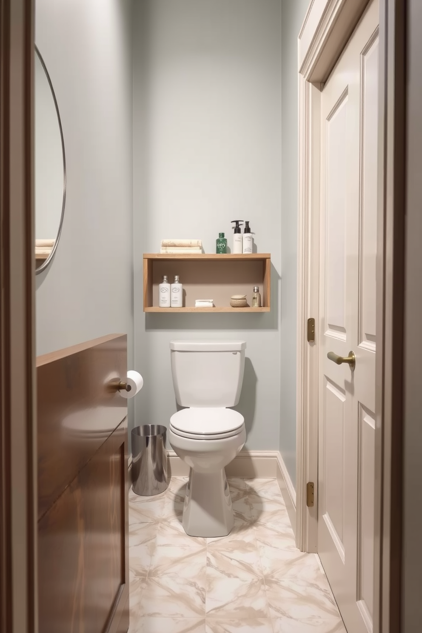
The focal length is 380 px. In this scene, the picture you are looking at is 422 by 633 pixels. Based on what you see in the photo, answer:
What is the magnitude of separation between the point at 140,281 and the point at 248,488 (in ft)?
4.37

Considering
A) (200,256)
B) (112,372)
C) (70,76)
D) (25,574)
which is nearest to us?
(25,574)

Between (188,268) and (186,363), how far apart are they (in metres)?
0.57

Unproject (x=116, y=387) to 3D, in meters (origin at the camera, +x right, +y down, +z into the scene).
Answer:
(-0.25, 0.19, 1.01)

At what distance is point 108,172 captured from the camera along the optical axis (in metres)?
1.73

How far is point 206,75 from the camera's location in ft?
7.25

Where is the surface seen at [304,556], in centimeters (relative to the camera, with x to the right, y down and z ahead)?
(38, 97, 156)

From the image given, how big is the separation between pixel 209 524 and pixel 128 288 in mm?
1258

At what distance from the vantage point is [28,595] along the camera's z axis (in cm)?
43

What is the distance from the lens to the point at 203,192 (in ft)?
7.40

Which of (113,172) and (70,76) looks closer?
(70,76)

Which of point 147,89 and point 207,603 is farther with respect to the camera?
point 147,89

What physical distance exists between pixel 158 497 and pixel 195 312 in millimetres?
1017

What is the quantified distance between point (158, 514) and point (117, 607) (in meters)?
0.87

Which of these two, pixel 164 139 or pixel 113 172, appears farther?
pixel 164 139

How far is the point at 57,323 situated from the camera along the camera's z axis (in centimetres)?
115

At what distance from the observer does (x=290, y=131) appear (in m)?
1.90

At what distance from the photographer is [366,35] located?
108 cm

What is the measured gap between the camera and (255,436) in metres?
2.29

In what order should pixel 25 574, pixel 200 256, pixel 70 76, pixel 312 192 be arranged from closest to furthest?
pixel 25 574 → pixel 70 76 → pixel 312 192 → pixel 200 256

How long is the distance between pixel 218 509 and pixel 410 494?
133 centimetres

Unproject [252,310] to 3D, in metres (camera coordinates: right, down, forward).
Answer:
(0.23, -0.03, 2.14)

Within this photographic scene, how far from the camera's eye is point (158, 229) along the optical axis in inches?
89.4
